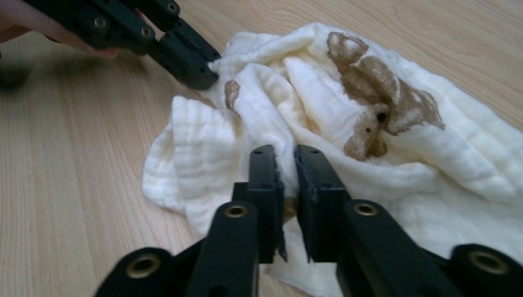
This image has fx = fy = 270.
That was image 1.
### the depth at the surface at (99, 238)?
6 inches.

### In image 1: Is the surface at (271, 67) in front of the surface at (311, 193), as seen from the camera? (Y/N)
N.

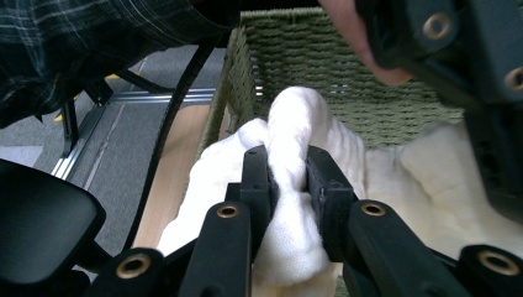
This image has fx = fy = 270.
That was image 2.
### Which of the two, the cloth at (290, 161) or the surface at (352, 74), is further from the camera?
The surface at (352, 74).

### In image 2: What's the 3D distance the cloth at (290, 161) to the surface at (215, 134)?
4 inches.

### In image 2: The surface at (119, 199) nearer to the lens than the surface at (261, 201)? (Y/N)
N.

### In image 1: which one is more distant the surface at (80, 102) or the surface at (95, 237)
The surface at (80, 102).

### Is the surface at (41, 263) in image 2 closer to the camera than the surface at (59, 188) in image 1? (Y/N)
N.

